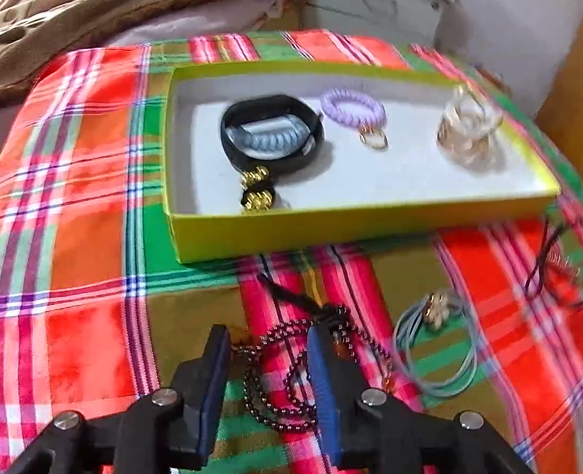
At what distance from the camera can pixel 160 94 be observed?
23.6cm

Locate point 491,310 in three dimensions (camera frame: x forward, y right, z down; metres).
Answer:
(0.161, 0.116, 0.040)

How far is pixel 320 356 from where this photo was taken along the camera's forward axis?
97 mm

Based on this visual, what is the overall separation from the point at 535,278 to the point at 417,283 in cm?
10.8

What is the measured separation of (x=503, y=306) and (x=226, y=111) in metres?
0.202

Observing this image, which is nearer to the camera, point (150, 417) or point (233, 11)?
point (150, 417)

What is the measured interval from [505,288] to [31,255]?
0.900ft

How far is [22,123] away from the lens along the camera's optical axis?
7.84 inches

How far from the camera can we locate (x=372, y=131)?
233mm

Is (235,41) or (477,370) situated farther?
(235,41)

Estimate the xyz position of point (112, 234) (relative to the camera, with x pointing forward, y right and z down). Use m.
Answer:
(0.152, -0.092, -0.002)

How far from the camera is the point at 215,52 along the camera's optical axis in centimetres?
29.1

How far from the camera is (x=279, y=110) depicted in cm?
20.2

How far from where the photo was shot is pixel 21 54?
282 mm

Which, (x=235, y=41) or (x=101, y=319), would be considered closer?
(x=101, y=319)

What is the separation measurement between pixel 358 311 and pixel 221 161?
0.118m

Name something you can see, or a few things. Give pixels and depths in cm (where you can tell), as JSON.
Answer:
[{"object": "dark beaded necklace", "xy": [289, 385]}, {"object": "purple coil tie", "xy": [353, 106]}, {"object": "yellow-green tray", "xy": [326, 229], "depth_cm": 15.3}, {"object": "flower", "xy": [439, 342], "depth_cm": 14.6}, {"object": "black band", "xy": [273, 133]}]

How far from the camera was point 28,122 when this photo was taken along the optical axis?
19.9 centimetres
